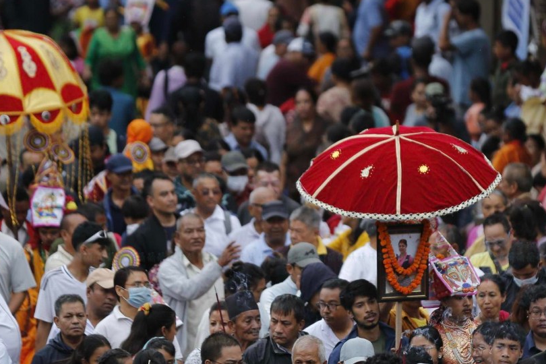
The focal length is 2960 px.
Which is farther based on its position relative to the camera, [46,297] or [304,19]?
[304,19]

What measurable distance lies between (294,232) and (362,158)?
4461 mm

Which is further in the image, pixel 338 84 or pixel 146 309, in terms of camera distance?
pixel 338 84

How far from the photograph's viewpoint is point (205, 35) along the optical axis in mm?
37325

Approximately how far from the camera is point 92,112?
91.3ft

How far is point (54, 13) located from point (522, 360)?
79.2 feet

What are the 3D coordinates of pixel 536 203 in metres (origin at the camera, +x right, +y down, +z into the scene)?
(1.92, 0.15, 21.54)

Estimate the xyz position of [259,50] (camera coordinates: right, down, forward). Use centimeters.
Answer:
(-16, -154, 3451)

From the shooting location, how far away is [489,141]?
27124mm

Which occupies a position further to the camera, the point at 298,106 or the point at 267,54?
the point at 267,54

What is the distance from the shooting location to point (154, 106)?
31569 mm

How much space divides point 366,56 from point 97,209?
1536 centimetres

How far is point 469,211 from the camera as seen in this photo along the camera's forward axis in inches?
1015

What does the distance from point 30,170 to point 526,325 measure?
743 cm

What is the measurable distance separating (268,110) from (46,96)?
5669 mm

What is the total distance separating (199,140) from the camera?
28.0 metres

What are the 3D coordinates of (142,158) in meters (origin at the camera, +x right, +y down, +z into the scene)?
(-1.15, -0.20, 26.05)

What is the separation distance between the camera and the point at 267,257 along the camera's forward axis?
69.2 ft

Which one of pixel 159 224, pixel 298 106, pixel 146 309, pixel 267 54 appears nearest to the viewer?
pixel 146 309

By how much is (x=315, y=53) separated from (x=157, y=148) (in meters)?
8.07

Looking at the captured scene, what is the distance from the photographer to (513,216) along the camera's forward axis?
20.8 m

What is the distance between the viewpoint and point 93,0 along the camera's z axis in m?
37.3

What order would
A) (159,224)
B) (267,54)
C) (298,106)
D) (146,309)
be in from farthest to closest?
(267,54) > (298,106) > (159,224) > (146,309)
